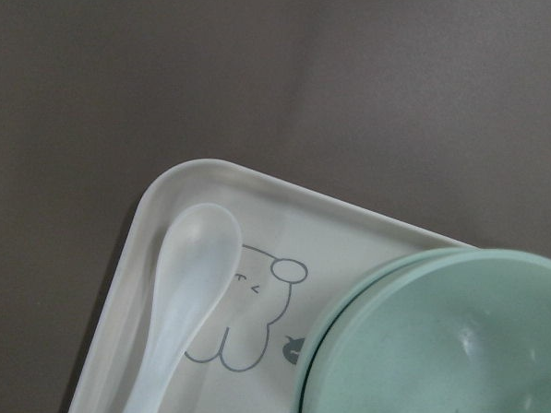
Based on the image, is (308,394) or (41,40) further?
(41,40)

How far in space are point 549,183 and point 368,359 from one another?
14.7cm

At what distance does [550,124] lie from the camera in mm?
240

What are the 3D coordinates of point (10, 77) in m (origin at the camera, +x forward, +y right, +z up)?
(0.205, -0.127, 0.062)

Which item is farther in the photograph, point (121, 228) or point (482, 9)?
point (482, 9)

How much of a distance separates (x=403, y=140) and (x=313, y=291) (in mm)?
94

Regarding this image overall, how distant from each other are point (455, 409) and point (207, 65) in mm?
207

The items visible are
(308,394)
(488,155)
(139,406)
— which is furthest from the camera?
(488,155)

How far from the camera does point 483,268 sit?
0.177m

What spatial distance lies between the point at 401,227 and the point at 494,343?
0.068 metres

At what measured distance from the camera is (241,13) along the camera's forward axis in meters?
0.219

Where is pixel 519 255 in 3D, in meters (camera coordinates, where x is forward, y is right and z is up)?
(0.179, 0.102, -0.021)

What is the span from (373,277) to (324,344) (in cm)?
4.7

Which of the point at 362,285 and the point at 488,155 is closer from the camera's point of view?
the point at 362,285

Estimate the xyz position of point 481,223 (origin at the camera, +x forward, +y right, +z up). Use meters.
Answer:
(0.235, 0.112, -0.009)

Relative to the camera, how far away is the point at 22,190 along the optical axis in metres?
0.206

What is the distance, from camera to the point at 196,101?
21.6 cm

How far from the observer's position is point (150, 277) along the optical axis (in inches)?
8.26

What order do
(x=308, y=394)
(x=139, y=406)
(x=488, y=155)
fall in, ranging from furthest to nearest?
(x=488, y=155)
(x=139, y=406)
(x=308, y=394)

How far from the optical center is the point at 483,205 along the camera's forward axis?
0.235 metres

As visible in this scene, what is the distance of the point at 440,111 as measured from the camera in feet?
0.762

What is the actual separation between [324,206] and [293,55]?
0.262 feet

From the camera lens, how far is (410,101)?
0.755ft
